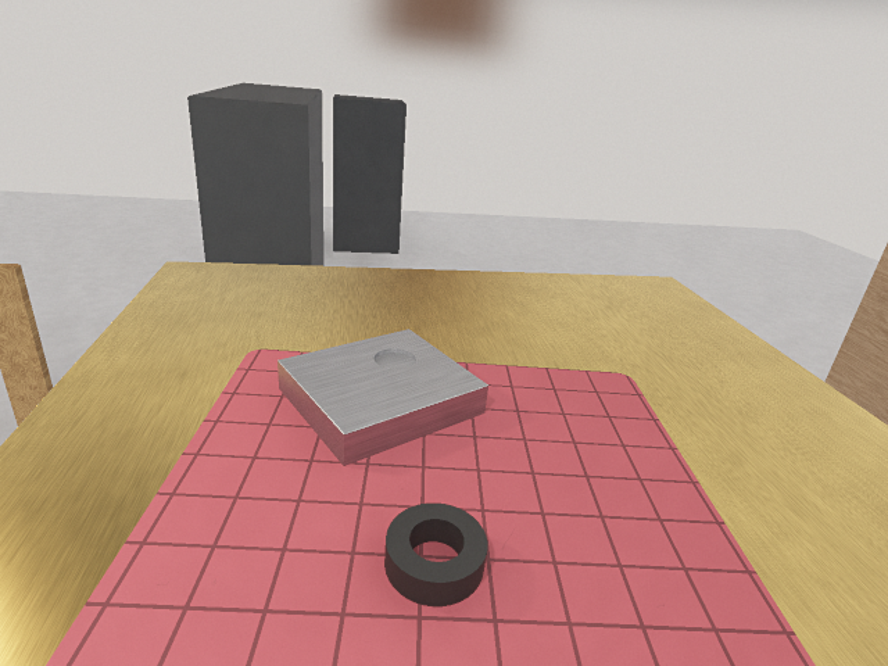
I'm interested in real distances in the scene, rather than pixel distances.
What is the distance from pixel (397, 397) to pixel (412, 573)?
159 millimetres
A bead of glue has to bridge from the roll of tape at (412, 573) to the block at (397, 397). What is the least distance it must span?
75 millimetres
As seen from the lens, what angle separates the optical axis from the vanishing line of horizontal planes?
26 degrees
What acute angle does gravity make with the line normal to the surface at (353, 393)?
0 degrees
